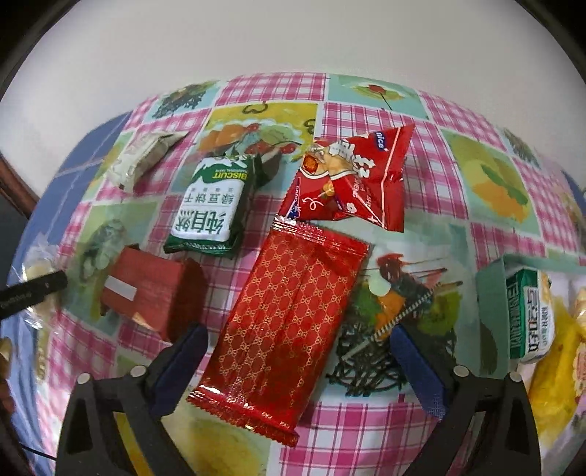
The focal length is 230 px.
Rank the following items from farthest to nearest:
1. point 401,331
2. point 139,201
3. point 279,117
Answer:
point 279,117, point 139,201, point 401,331

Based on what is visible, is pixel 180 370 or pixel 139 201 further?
pixel 139 201

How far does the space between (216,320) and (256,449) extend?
0.079 meters

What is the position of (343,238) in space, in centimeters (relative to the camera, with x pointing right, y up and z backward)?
(2.7, 1.2, -13.3)

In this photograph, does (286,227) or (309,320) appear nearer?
(309,320)

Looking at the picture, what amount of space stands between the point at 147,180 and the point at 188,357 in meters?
0.175

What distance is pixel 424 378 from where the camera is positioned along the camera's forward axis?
6.9 centimetres

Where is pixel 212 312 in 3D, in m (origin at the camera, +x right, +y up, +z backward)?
(-0.050, -0.032, -0.124)

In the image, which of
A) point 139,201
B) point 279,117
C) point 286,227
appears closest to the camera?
point 286,227

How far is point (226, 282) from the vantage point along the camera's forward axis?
131mm

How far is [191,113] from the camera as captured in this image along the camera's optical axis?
20.5cm

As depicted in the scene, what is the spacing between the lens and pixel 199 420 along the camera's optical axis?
0.095 metres

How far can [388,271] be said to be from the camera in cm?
12.8

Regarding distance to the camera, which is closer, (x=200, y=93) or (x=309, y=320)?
(x=309, y=320)

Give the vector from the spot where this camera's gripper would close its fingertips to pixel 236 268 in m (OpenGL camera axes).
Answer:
(-0.038, 0.030, -0.005)

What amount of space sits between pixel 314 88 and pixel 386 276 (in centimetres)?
21.8

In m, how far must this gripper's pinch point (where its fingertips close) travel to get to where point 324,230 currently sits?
0.055

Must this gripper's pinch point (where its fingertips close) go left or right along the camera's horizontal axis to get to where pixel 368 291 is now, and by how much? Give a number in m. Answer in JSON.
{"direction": "right", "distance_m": 0.040}

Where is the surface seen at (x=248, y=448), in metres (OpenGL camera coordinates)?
(-0.027, -0.105, -0.089)

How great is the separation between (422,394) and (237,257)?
125mm

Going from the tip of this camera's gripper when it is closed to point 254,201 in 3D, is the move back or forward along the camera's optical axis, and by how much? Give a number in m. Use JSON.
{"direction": "forward", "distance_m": 0.023}

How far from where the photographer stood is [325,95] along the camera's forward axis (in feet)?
0.638

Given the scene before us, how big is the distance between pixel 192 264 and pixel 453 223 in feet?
0.581

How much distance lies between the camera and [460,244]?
0.131 meters

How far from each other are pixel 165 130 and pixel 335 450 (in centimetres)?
32.8

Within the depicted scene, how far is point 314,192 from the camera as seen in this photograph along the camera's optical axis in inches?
5.06

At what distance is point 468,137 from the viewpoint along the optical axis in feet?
0.567
